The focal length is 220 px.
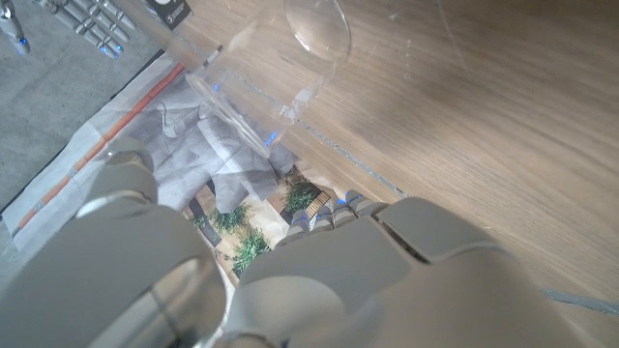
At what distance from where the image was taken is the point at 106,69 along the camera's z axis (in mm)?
822

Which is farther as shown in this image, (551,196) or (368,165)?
(368,165)

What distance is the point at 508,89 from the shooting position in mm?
108

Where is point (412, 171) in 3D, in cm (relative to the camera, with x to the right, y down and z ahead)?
(11.9, -0.8, 23.8)

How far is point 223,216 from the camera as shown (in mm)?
614

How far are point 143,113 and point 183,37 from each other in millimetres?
470

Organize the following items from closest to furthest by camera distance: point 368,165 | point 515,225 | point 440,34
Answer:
1. point 440,34
2. point 515,225
3. point 368,165

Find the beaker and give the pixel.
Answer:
(266,72)

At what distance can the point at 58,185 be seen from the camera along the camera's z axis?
0.786 meters

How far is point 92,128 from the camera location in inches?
32.40

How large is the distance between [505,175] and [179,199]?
78.4 centimetres

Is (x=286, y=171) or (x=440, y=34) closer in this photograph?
(x=440, y=34)

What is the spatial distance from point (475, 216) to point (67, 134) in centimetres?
127.3

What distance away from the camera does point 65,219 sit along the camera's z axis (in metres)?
0.742

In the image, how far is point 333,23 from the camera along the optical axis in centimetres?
15.4

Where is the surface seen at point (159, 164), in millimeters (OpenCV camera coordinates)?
(-497, -45, 739)

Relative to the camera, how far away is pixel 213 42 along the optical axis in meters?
0.370

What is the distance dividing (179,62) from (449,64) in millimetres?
961
